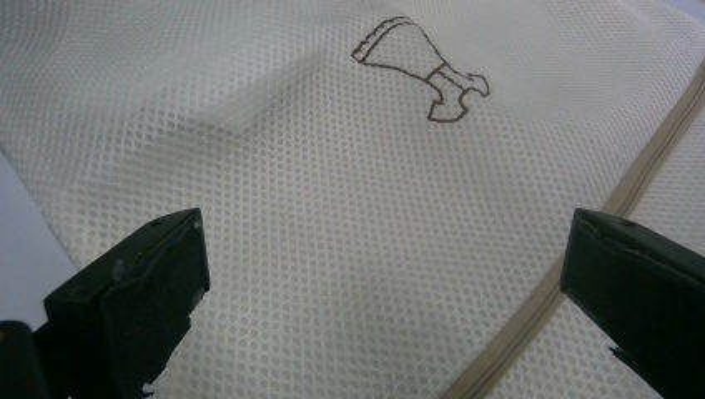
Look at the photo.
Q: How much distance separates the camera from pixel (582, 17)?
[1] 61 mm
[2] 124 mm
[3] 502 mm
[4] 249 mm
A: 4
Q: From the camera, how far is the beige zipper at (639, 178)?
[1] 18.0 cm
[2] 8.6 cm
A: 1
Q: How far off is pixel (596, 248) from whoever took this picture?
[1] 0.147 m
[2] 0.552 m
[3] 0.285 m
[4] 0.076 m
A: 4
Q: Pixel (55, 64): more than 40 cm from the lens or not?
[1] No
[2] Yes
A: 1
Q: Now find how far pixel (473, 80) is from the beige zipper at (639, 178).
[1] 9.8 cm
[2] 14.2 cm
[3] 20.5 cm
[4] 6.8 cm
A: 1
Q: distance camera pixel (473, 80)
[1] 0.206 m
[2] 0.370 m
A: 1
